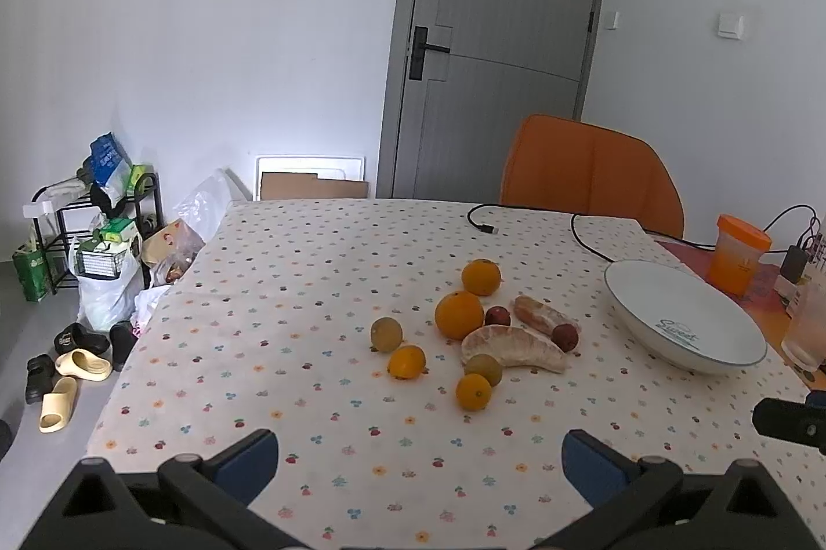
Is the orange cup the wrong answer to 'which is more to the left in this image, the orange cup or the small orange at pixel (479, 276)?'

Yes

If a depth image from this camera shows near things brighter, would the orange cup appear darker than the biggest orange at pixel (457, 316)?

Yes

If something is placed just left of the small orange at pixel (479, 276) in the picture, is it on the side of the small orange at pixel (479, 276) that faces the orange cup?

No

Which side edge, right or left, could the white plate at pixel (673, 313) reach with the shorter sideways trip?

Right

